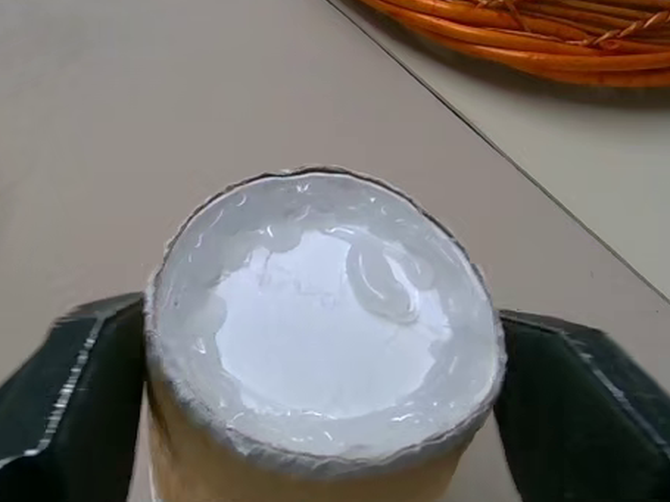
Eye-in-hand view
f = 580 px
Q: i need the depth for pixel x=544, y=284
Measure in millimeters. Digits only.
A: 202
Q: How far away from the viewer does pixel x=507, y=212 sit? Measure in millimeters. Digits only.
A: 220
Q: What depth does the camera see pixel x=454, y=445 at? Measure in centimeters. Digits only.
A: 7.9
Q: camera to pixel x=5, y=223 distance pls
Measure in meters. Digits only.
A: 0.185
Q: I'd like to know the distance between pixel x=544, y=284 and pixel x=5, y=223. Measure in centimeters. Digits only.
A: 18.1
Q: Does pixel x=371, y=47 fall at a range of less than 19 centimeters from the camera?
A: No.
